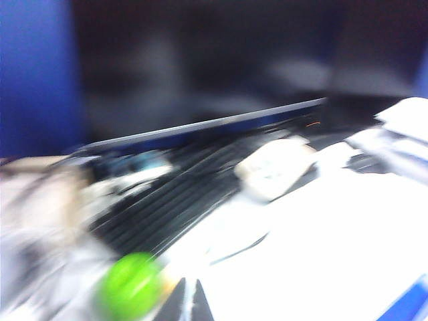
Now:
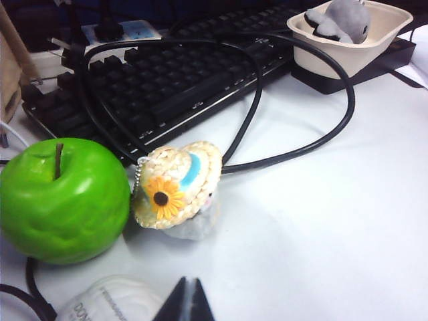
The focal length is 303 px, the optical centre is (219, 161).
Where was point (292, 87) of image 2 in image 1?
[245, 201]
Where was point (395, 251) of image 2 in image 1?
[290, 307]
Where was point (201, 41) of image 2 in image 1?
[189, 176]
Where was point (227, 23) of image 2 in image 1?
[204, 157]
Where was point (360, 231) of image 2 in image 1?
[274, 297]
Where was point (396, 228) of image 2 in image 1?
[292, 294]
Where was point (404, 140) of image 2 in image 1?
[306, 238]
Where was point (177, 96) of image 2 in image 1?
[176, 218]
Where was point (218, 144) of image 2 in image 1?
[200, 245]
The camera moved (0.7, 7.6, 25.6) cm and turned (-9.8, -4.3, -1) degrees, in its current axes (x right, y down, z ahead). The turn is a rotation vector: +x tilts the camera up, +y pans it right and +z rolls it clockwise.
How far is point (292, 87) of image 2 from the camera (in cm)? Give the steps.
Match in image 1: (245, 201)
Lens distortion: small
Without the rotation = (245, 201) rotated by (9.8, 4.3, 1) degrees = (268, 150)
Parallax in y = 150 − 87 = 63 px
Pixels from centre = 150 − 161 = -11 px
Depth = (focal length × move down − pixels from centre × move ahead) / parallax = (303 × 7.6 − (-11) × 25.6) / 63 = (2302.8 − (-281.6)) / 63 = 2584.4 / 63 = 41.0 cm
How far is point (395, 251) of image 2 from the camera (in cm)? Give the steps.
Match in image 1: (290, 307)
Lens distortion: small
Without the rotation = (290, 307) rotated by (9.8, 4.3, 1) degrees = (307, 251)
Parallax in x = 307 − 395 = -88 px
Pixels from centre = 307 − 219 = 88 px
Depth = (focal length × move right − pixels from centre × move ahead) / parallax = (303 × 0.7 − 88 × 25.6) / (-88) = (212.1 − 2252.8) / (-88) = -2040.7 / (-88) = 23.2 cm
